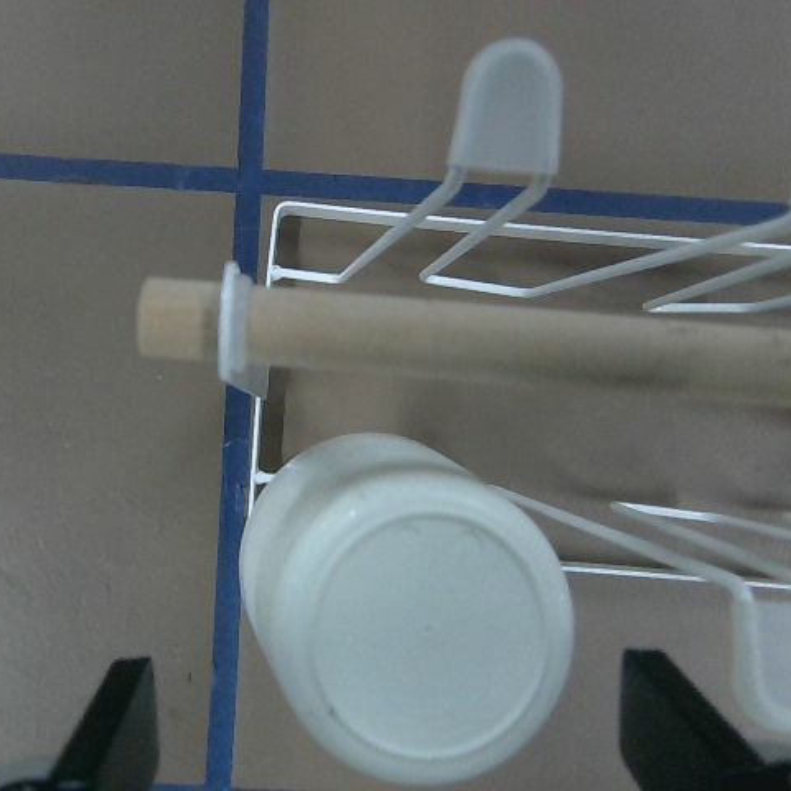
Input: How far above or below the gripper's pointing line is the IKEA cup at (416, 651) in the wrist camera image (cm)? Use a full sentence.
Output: Seen from the wrist camera, the IKEA cup at (416, 651) sits off the gripper axis vertically, at 1.5 centimetres up.
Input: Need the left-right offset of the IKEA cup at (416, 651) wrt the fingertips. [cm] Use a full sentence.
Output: Seen from the wrist camera, the IKEA cup at (416, 651) is offset from the fingertips by 0.4 centimetres right.
